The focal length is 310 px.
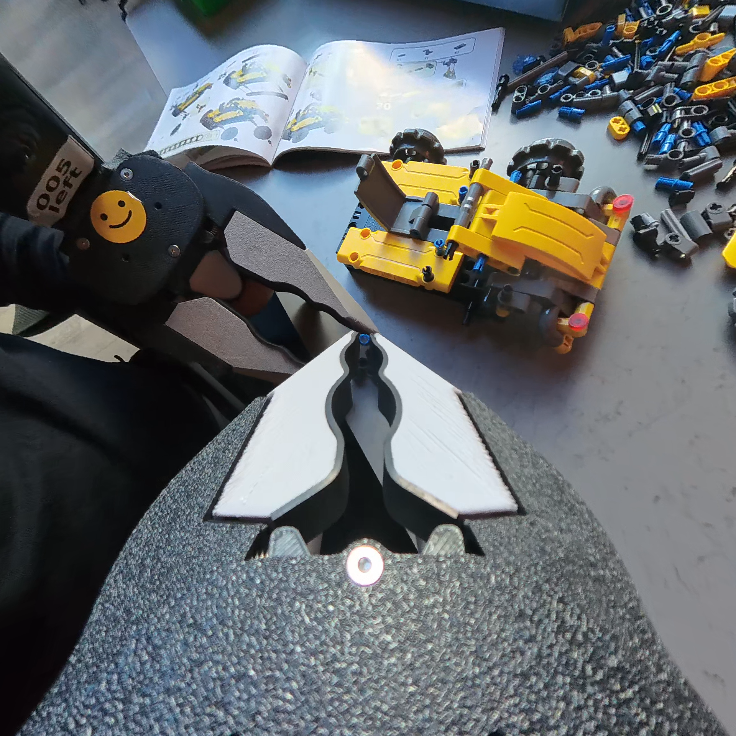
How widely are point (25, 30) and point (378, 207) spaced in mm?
5407

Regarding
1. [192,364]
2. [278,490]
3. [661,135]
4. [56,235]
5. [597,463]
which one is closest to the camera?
[278,490]

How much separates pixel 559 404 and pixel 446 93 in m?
0.255

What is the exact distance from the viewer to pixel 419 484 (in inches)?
2.74

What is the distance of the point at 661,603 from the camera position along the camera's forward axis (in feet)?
0.419

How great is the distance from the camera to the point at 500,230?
0.144 meters

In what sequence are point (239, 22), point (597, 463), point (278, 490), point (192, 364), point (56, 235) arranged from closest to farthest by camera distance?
point (278, 490)
point (597, 463)
point (56, 235)
point (192, 364)
point (239, 22)

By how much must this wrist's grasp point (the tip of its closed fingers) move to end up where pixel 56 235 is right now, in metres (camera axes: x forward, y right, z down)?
(0.084, -0.239, -0.087)

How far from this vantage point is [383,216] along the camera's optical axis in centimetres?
17.5

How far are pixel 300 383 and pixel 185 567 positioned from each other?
0.187 feet

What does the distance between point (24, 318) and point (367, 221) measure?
425 millimetres

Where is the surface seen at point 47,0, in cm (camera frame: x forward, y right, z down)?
(303.1, -314.4, -360.7)

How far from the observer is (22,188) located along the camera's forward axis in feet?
0.376

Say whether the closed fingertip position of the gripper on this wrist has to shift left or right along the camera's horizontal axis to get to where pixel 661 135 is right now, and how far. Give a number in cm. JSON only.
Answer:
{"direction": "right", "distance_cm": 17.4}

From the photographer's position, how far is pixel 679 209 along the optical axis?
0.566 ft

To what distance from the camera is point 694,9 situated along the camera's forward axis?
200 mm

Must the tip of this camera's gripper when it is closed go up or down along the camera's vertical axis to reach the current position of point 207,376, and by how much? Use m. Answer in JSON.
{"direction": "down", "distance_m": 0.022}

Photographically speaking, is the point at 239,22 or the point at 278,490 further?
the point at 239,22

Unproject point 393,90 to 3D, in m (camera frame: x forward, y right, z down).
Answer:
(0.262, 0.022, -0.236)

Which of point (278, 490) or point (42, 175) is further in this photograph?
point (42, 175)

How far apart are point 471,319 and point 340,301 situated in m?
0.079

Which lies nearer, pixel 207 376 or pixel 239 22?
pixel 207 376

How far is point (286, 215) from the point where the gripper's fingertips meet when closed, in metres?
0.168

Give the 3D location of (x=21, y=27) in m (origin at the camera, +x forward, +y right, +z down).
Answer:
(3.054, -3.425, -3.368)

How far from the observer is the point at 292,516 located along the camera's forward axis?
6.4cm

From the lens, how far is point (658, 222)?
0.169 metres

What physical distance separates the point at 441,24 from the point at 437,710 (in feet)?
1.387
